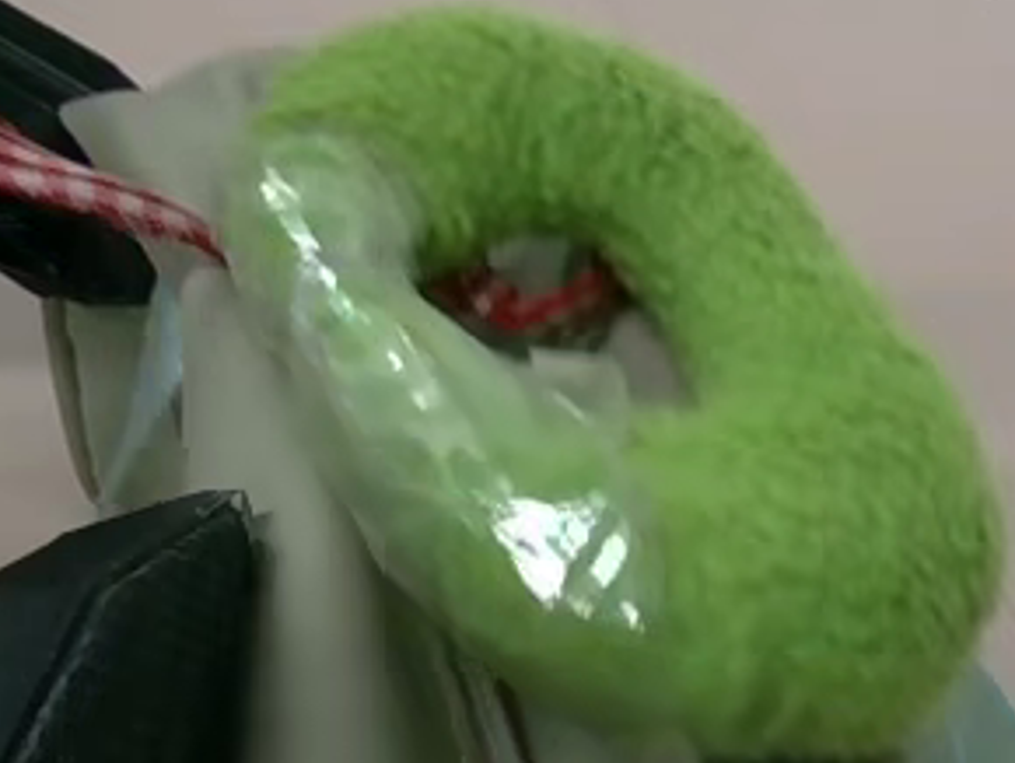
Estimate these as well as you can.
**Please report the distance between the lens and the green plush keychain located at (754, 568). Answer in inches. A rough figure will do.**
4

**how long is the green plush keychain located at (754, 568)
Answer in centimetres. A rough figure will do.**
7

